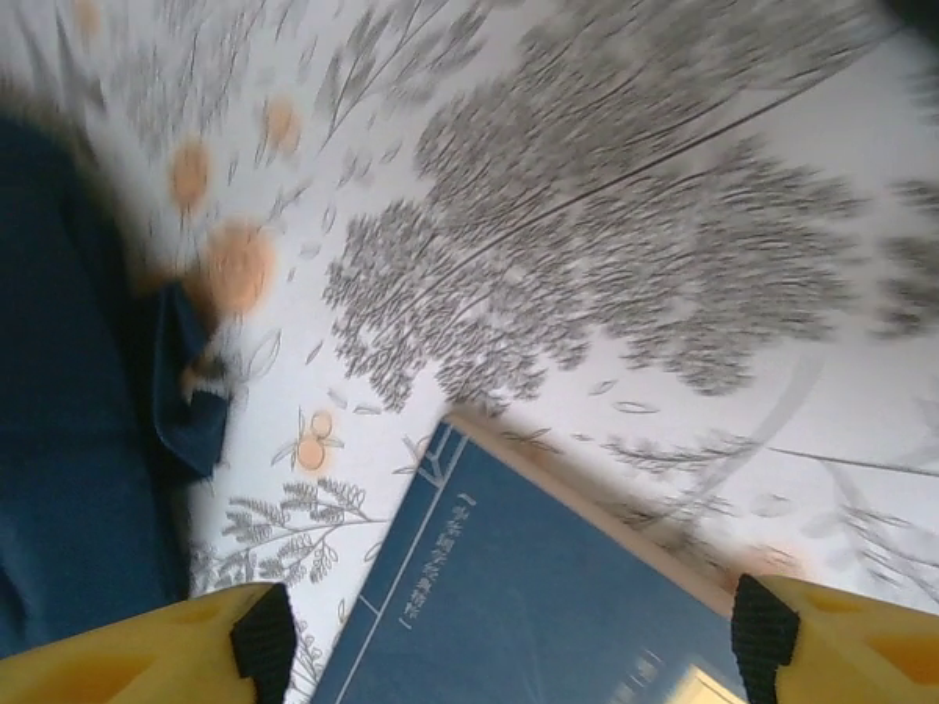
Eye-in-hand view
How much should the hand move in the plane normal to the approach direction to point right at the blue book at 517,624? right 0.2 cm, then down 5.8 cm
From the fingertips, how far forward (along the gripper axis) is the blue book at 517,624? 5.0 cm
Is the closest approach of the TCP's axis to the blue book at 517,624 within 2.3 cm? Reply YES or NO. NO
